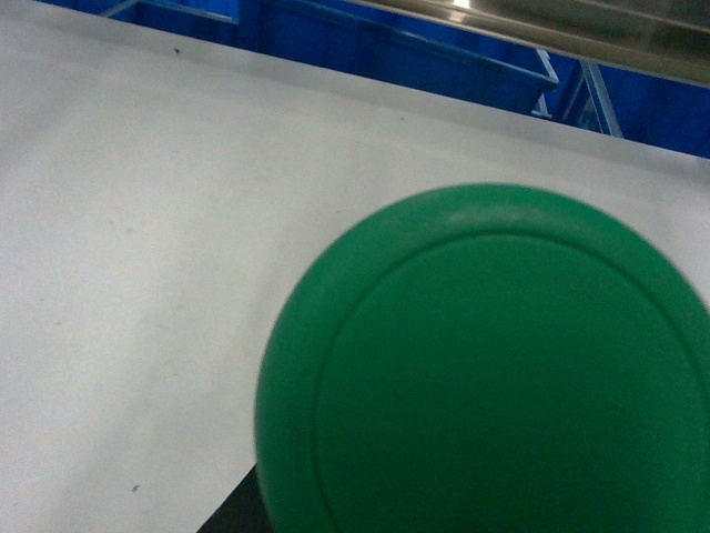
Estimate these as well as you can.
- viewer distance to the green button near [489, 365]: 62 millimeters
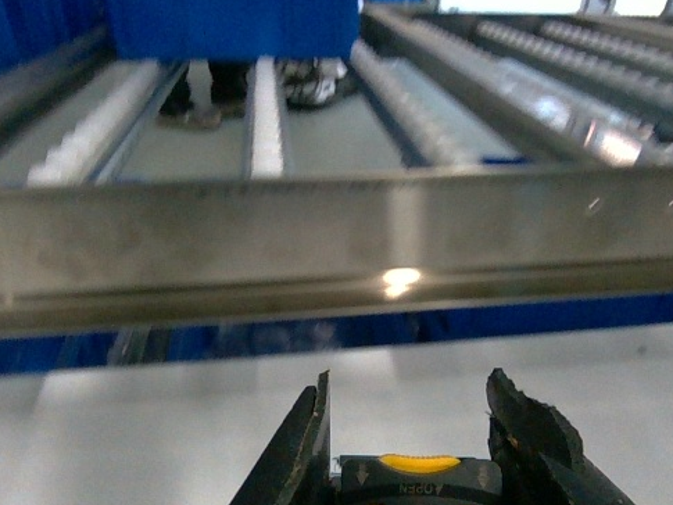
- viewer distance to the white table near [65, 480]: 356 millimeters
